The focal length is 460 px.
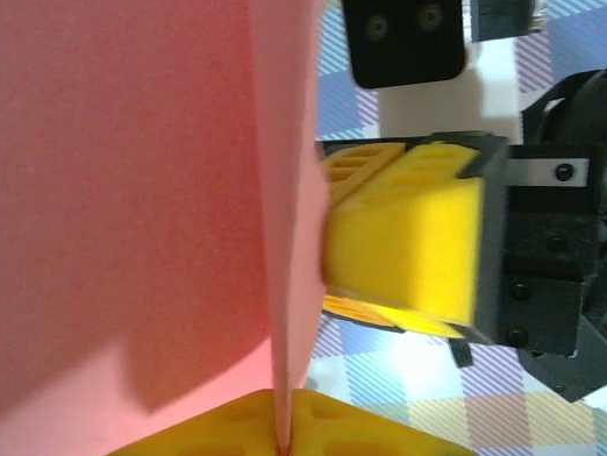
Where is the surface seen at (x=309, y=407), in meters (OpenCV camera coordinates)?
(0.001, 0.032, 0.079)

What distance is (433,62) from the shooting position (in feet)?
0.52

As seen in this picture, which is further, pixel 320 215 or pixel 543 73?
pixel 543 73

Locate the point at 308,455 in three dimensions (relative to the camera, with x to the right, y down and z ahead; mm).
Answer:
(1, 33, 64)

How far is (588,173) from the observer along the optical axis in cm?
14.9

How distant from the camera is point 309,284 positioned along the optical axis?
0.293 feet

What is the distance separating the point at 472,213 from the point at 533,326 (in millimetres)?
66

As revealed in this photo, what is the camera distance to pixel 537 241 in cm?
15.0

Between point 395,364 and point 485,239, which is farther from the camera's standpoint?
point 395,364

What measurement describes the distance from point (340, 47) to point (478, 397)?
538mm

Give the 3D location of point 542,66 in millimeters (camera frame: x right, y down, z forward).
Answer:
(318, -215, 627)

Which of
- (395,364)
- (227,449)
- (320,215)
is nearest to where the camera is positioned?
(227,449)

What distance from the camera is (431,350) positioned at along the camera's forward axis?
0.68 m

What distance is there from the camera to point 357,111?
68.1 centimetres

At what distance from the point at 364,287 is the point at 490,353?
610mm

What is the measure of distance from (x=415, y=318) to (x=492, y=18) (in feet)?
0.34

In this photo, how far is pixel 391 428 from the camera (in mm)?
72

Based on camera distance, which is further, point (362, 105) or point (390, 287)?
point (362, 105)

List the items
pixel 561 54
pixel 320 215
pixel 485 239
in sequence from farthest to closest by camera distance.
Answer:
pixel 561 54
pixel 485 239
pixel 320 215

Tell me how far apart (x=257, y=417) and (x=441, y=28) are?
13.4 centimetres

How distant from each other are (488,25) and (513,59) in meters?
0.01

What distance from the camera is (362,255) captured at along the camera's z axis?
0.10 m

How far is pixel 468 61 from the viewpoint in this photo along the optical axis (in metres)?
0.15
